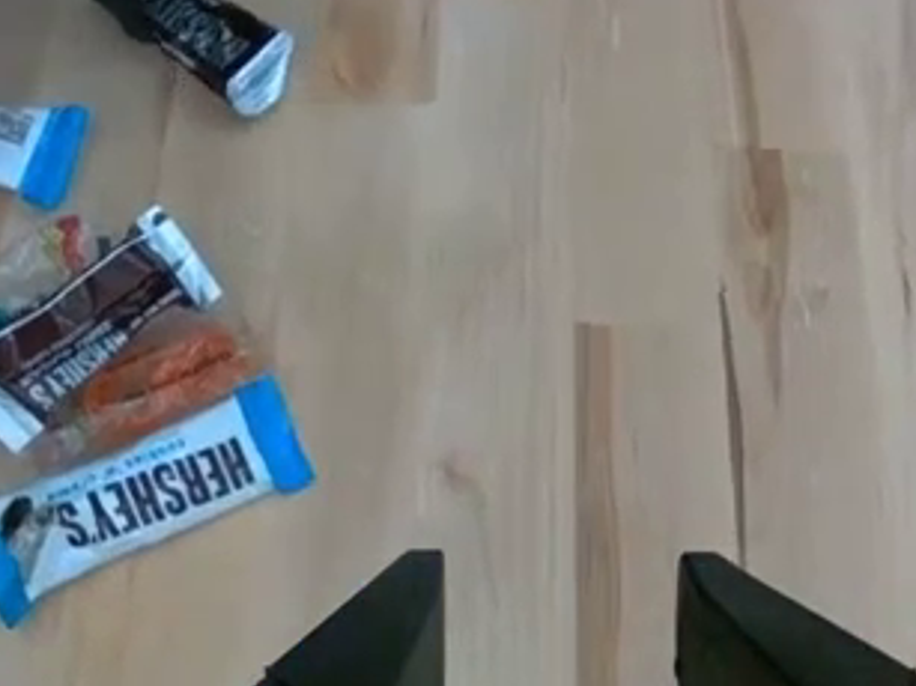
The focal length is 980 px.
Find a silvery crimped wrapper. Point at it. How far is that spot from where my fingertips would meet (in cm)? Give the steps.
Where the fingertips would meet: pixel (586, 610), depth ~ 10.9 cm
Silvery crimped wrapper: pixel (234, 49), depth ~ 30.6 cm
Ahead = object depth - fingertip depth = 30.6 - 10.9 = 19.7 cm
Right of the fingertips ~ -9.2 cm
Down from the fingertips ~ -14.3 cm
Distance = sqrt(ahead**2 + right**2 + down**2) = sqrt(19.7**2 + (-9.2)**2 + (-14.3)**2) = 26.0 cm
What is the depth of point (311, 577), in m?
0.261
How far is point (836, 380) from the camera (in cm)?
27.9
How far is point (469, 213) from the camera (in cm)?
30.1
